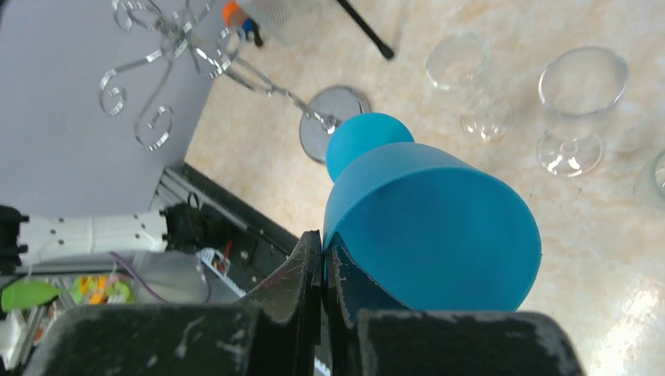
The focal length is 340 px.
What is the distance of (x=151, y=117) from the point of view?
2.673 feet

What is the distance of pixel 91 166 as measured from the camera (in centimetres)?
75.7

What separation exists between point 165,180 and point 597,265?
2.952 ft

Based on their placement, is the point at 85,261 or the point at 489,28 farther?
the point at 85,261

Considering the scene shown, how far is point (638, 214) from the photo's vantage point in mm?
375

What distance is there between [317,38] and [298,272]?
665mm

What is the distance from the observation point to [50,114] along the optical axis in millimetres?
668

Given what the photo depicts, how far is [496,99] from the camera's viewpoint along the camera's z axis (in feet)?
1.557

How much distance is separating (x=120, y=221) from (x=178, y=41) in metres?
0.356

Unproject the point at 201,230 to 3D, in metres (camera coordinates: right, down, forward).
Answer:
(-0.247, 0.076, 0.634)

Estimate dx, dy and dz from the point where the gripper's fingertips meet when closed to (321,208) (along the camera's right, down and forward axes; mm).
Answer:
(-16, 13, 461)

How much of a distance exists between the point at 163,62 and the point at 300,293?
34.10 inches

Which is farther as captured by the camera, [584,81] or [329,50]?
[329,50]

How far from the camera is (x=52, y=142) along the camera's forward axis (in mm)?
689

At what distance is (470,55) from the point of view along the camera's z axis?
1.065 feet

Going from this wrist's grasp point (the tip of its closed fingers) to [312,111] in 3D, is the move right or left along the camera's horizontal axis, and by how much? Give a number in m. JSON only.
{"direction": "left", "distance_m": 0.032}

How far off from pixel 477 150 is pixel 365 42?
290 millimetres

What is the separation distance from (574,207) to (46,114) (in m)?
0.913

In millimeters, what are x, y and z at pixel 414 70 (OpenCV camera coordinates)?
(133, -194, 550)

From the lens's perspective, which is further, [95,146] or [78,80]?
[95,146]

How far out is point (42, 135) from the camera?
0.670 metres

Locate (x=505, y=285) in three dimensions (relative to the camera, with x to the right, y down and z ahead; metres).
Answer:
(0.074, 0.041, 0.145)

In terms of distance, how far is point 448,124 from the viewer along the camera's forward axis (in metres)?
0.507

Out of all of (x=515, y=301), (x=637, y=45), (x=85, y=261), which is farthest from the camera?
(x=85, y=261)

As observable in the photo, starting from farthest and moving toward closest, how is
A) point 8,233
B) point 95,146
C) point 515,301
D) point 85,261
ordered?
point 85,261
point 95,146
point 8,233
point 515,301

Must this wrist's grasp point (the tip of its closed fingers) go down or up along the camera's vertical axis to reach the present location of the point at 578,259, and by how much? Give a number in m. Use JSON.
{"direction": "down", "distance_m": 0.062}

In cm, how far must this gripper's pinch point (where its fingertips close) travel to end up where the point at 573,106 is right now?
22.1
